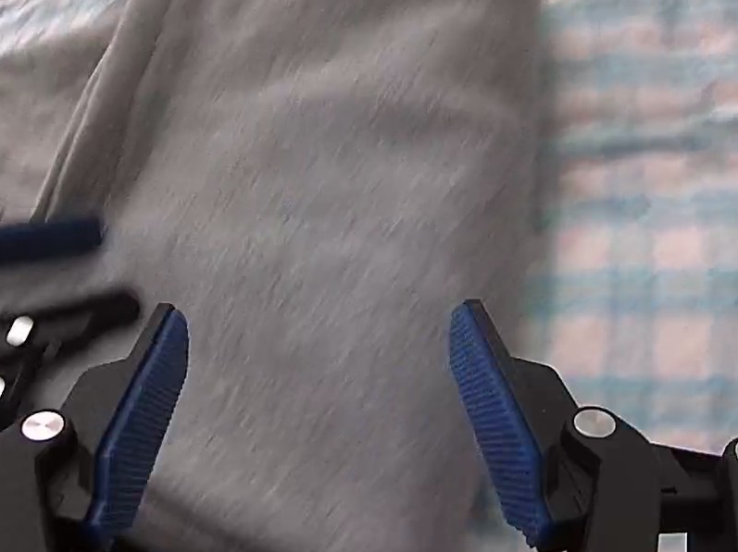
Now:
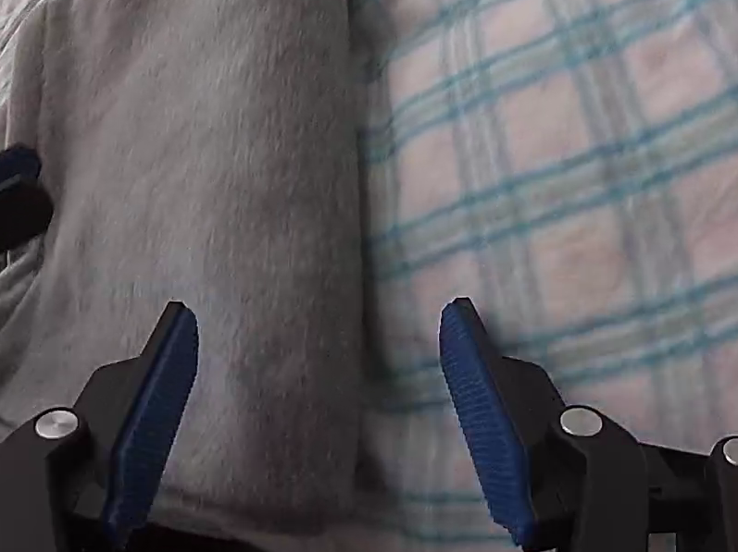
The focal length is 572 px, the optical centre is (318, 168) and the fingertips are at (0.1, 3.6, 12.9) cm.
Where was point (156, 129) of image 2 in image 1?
[302, 174]
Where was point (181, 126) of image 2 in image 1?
[347, 194]
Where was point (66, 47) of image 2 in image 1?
[194, 23]
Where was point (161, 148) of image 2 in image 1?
[311, 201]
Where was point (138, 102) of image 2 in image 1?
[276, 129]
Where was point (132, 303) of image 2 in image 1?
[236, 355]
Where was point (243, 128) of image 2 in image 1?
[440, 240]
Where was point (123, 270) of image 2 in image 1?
[230, 312]
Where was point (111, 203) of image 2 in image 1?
[222, 224]
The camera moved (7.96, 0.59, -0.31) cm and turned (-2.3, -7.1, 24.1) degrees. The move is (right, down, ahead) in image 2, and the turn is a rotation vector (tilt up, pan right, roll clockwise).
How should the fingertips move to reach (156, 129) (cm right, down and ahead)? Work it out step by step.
Match in image 1: (302, 174)
Lens distortion: small
Without the rotation = (302, 174) rotated by (2.3, 7.1, -24.1) degrees = (370, 143)
Parallax in x = 370 − 156 = 214 px
Pixels from centre = 370 − 318 = 52 px
Depth = (focal length × move right − pixels from centre × move ahead) ÷ parallax = (572 × 7.96 − 52 × (-0.31)) ÷ 214 = (4553.12 − (-16.12)) ÷ 214 = 4569.24 ÷ 214 = 21.4 cm
Right of the camera ≈ -6.3 cm
Down from the camera ≈ -1.5 cm
Offset = (right, down, depth) − fingertips = (-6.3, -1.5, 21.4) − (0.1, 3.6, 12.9) = (-6.4, -5.1, 8.5) cm
Is that point where the fingertips would close? no
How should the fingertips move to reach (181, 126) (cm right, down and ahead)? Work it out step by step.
Match in image 1: (347, 194)
Lens distortion: small
Without the rotation = (347, 194) rotated by (2.3, 7.1, -24.1) degrees = (420, 143)
Parallax in x = 420 − 181 = 239 px
Pixels from centre = 420 − 318 = 102 px
Depth = (focal length × move right − pixels from centre × move ahead) ÷ parallax = (572 × 7.96 − 102 × (-0.31)) ÷ 239 = (4553.12 − (-31.62)) ÷ 239 = 4584.74 ÷ 239 = 19.2 cm
Right of the camera = (x − centre x) × depth ÷ focal length = (181 − 318) × 19.2 ÷ 572 = -4.6 cm
Down from the camera = (y − centre y) × depth ÷ focal length = (126 − 168) × 19.2 ÷ 572 = -1.4 cm
Offset = (right, down, depth) − fingertips = (-4.6, -1.4, 19.2) − (0.1, 3.6, 12.9) = (-4.7, -5.0, 6.3) cm
Is that point where the fingertips would close? no
